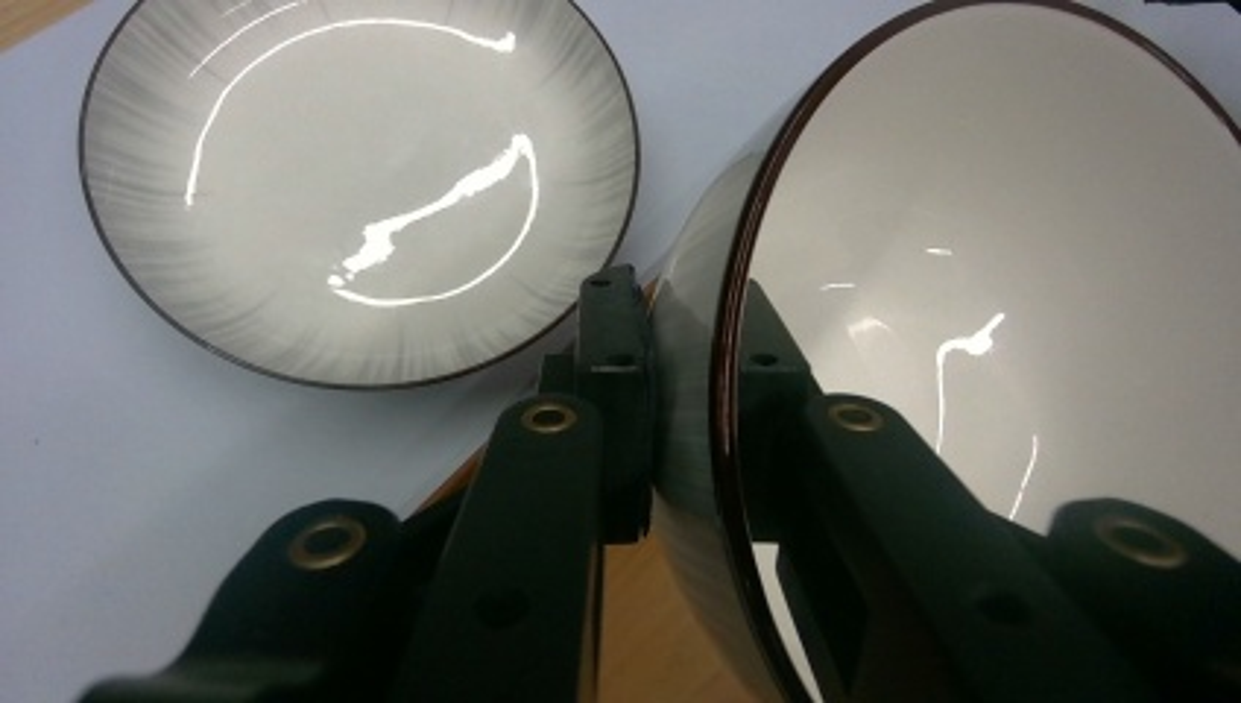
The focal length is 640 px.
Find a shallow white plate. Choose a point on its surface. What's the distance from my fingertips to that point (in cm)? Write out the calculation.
Where the fingertips would meet: pixel (648, 324), depth ≈ 10.8 cm
Shallow white plate: pixel (358, 156), depth ≈ 24.0 cm
Forward = object depth − fingertip depth = 24.0 − 10.8 = 13.2 cm
Right of the fingertips ≈ -10.4 cm
Down from the fingertips ≈ -6.9 cm
Total distance = √(forward² + right² + down²) = √(13.2² + (-10.4)² + (-6.9)²) = 18.2 cm
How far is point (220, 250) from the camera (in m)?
0.217
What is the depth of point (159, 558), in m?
0.197
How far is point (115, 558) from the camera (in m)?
0.195
